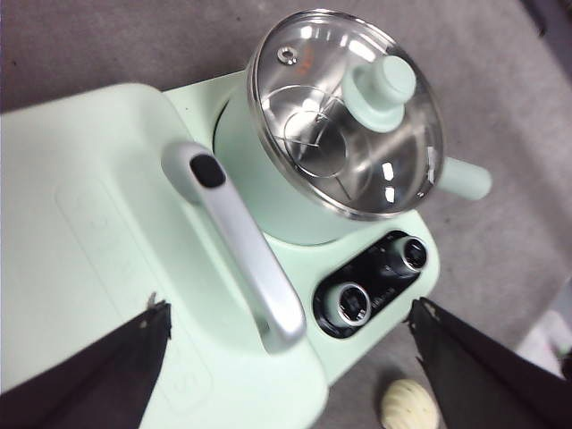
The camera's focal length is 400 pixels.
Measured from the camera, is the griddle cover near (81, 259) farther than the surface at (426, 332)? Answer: yes
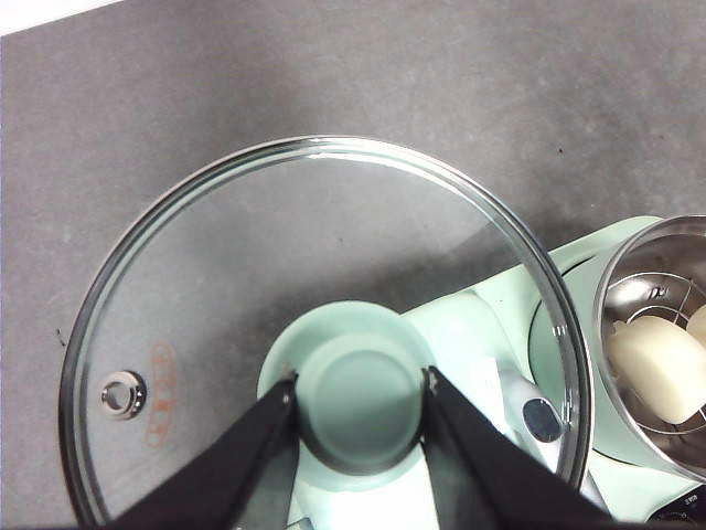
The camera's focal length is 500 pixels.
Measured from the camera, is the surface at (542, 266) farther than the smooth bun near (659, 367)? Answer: no
